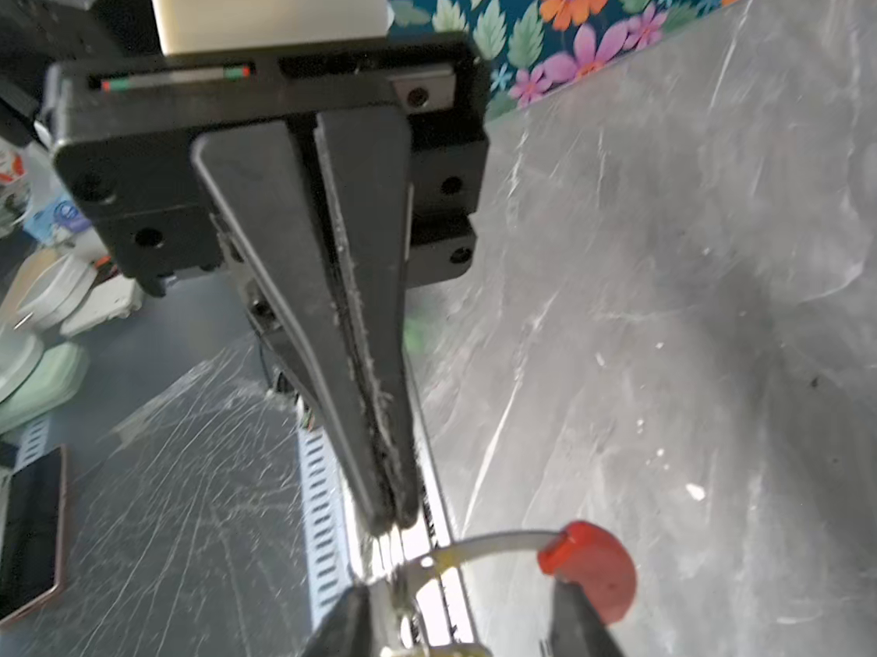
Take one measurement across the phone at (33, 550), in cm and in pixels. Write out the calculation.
Actual size ~ 15.9 cm
Endpoints: (27, 612), (43, 455)
Size in the image = sqrt((43 - 27)**2 + (612 - 455)**2) = 158 px
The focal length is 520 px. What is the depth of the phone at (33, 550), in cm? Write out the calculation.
Depth = focal length * actual size / size in the image = 520 * 15.9 / 158 = 52.3 cm
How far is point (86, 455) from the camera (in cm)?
60.0
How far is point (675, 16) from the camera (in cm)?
73.7
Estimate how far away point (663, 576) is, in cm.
37.0
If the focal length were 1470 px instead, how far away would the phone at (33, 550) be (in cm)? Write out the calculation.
Depth = focal length * actual size / size in the image = 1470 * 15.9 / 158 = 147.9 cm
